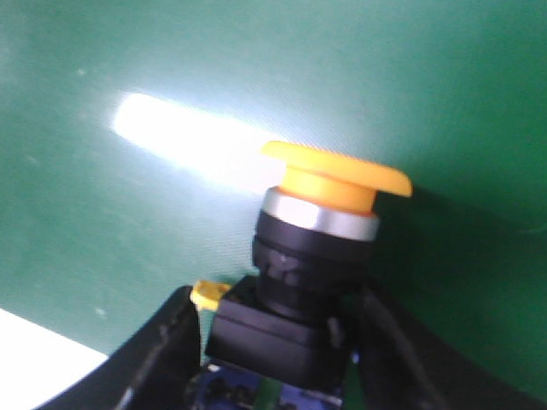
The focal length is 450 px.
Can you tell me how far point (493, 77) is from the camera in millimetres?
131

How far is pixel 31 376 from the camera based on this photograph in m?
0.16

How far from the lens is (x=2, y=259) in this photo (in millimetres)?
157

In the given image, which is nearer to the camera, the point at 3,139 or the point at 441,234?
the point at 441,234

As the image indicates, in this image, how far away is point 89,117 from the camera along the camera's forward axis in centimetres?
15.1

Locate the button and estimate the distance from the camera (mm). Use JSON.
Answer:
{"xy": [303, 262], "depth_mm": 100}

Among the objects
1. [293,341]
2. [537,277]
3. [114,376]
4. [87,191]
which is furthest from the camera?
[87,191]

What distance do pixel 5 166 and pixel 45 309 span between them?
51 mm

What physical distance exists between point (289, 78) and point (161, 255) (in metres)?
0.07

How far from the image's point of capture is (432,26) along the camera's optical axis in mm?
133

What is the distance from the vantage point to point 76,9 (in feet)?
0.49

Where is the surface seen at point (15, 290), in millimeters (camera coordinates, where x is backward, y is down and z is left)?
(-157, 30, 89)

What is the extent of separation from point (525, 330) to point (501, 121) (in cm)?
6.1

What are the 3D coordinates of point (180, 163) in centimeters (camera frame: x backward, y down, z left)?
(-14.7, -1.3, 3.0)

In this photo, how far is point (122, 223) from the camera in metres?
0.15

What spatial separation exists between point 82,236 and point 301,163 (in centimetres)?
9.0

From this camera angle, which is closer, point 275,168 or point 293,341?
point 293,341

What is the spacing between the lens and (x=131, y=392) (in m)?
0.07
